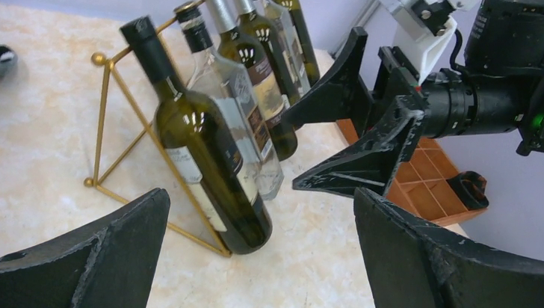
**Question:** how about the point at <512, 268>, is it farther than 10 cm from the camera
Yes or no?
**Answer:** No

**Question:** Next: the point at <190, 34> or the point at <375, 100>, which is closer to the camera?
**Answer:** The point at <375, 100>

**Question:** Is the camera more than 80 cm away from the point at <227, 161>? Yes or no?
**Answer:** No

**Question:** please estimate depth for the point at <261, 304>
(Unit: centimeters)
**Answer:** About 41.3 cm

**Question:** Find the depth of the point at <435, 300>. (Unit: centimeters)
**Answer:** About 8.2 cm

**Question:** Report the depth value at the point at <169, 179>. (Unit: centimeters)
**Answer:** About 46.1 cm

